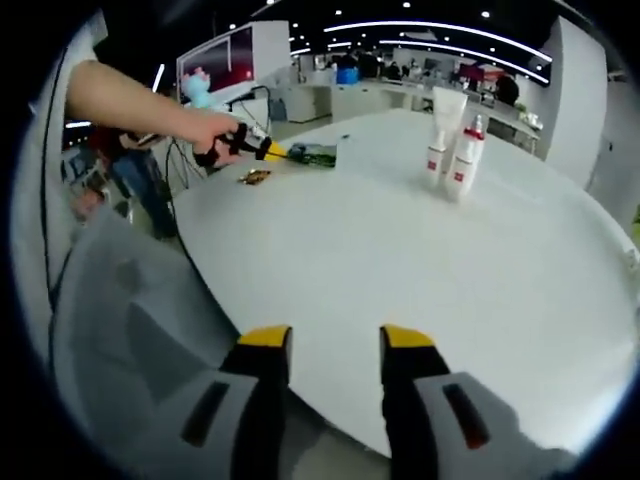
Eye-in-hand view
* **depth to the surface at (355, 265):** 24.5 centimeters.
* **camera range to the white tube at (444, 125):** 28.3 centimeters.
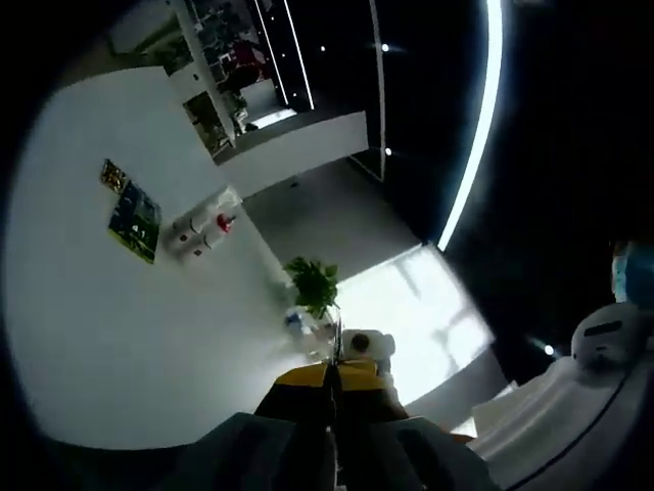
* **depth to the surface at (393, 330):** 242.8 centimeters.
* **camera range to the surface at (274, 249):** 300.4 centimeters.
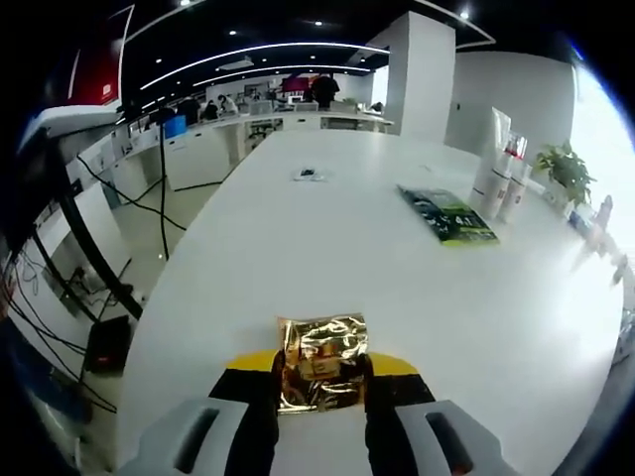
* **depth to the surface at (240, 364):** 8.6 centimeters.
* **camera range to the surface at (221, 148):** 193.9 centimeters.
